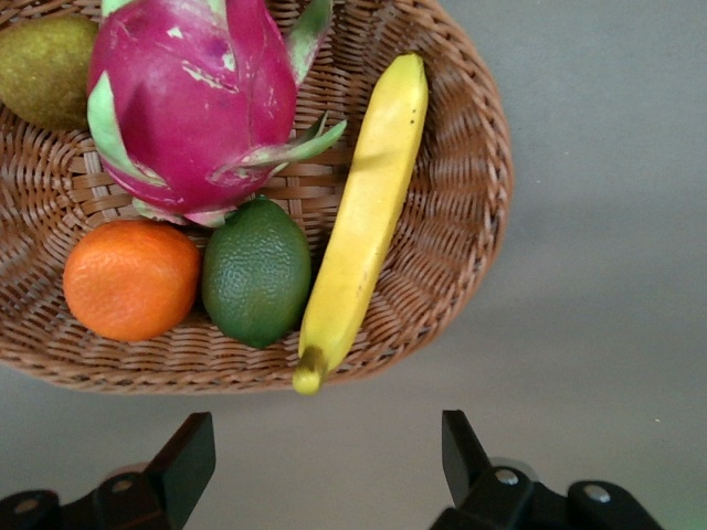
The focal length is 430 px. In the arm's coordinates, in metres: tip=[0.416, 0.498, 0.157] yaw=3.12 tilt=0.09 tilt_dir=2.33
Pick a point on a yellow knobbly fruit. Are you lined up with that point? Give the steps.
Yellow knobbly fruit: at (45, 52)
Where the gripper would land: (327, 362)
Gap right in the image ≈ -0.133 m
Gap up in the image ≈ 0.154 m
Image right, in the arm's axes = (cos(yaw), sin(yaw)) = (cos(3.12), sin(3.12)) = (-1.000, 0.022)
Image up, in the arm's axes = (-sin(yaw), cos(yaw)) = (-0.022, -1.000)
Move = gap right · image right + gap up · image up = -0.133 · (-1.000, 0.022) + 0.154 · (-0.022, -1.000) = (0.130, -0.157) m
Goal = tip + move = (0.416, 0.498) + (0.130, -0.157) = (0.546, 0.341) m
Distance to move = √(0.130² + (-0.157)²) = 0.204 m
Lined up (within 0.02 m)? 0.204 ≥ 0.02, so no
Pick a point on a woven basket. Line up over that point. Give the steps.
Woven basket: at (57, 193)
Where the gripper would land: (327, 362)
Gap right in the image ≈ -0.169 m
Gap up in the image ≈ 0.086 m
Image right, in the arm's axes = (cos(yaw), sin(yaw)) = (cos(3.12), sin(3.12)) = (-1.000, 0.022)
Image up, in the arm's axes = (-sin(yaw), cos(yaw)) = (-0.022, -1.000)
Move = gap right · image right + gap up · image up = -0.169 · (-1.000, 0.022) + 0.086 · (-0.022, -1.000) = (0.167, -0.090) m
Goal = tip + move = (0.416, 0.498) + (0.167, -0.090) = (0.583, 0.408) m
Distance to move = √(0.167² + (-0.090)²) = 0.190 m
Lined up already (within 0.02 m)? 0.190 ≥ 0.02, so no
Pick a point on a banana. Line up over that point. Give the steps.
Banana: at (393, 120)
Where the gripper would land: (327, 362)
Gap right in the image ≈ 0.039 m
Gap up in the image ≈ 0.125 m
Image right, in the arm's axes = (cos(yaw), sin(yaw)) = (cos(3.12), sin(3.12)) = (-1.000, 0.022)
Image up, in the arm's axes = (-sin(yaw), cos(yaw)) = (-0.022, -1.000)
Move = gap right · image right + gap up · image up = 0.039 · (-1.000, 0.022) + 0.125 · (-0.022, -1.000) = (-0.042, -0.124) m
Goal = tip + move = (0.416, 0.498) + (-0.042, -0.124) = (0.374, 0.374) m
Distance to move = √((-0.042)² + (-0.124)²) = 0.131 m
Lined up already (within 0.02 m)? 0.131 ≥ 0.02, so no
